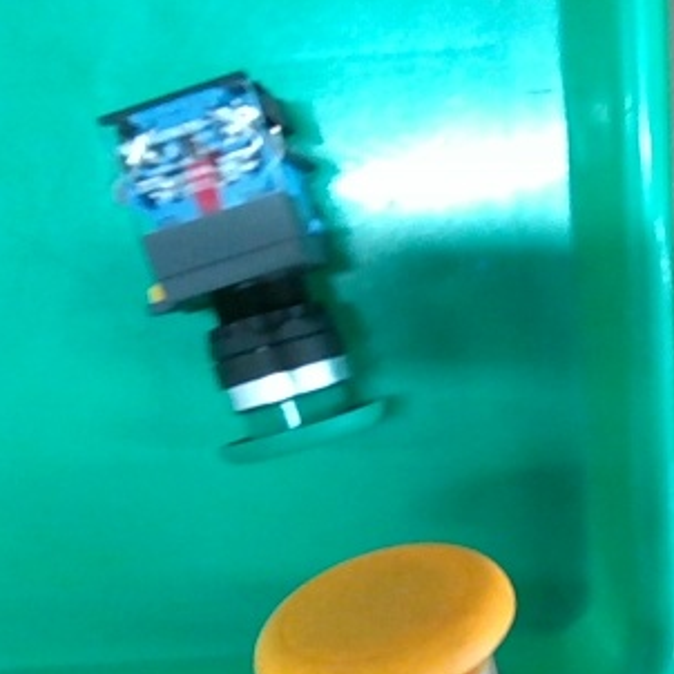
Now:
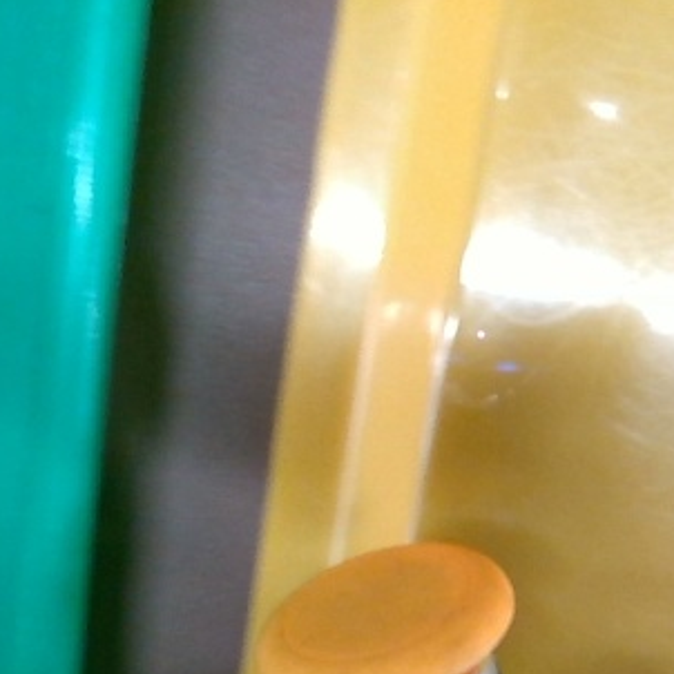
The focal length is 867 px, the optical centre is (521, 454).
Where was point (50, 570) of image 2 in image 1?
[651, 382]
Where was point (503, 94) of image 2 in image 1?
out of view
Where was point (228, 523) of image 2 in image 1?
out of view
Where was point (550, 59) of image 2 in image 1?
out of view
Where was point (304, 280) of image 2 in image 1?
out of view
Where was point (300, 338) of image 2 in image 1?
out of view
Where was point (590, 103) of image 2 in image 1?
out of view
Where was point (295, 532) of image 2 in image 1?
out of view
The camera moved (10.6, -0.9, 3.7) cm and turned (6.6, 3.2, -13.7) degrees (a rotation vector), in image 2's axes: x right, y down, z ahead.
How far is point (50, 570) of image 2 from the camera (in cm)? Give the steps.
In image 1: (651, 382)
Lens distortion: small
Corrected for the turn = (651, 382) rotated by (-6.6, -3.2, 13.7) degrees = (604, 508)
Shift in x = 604 − 50 = 554 px
Pixels from centre = 604 − 521 = 83 px
Depth = (focal length × move right − pixels from centre × move ahead) ÷ shift = (867 × 10.6 − 83 × 3.7) ÷ 554 = (9190.2 − 307.1) ÷ 554 = 8883.1 ÷ 554 = 16.0 cm
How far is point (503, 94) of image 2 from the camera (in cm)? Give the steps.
In image 1: out of view, so can't triangulate
Depth by eye ≈ 16.8 cm
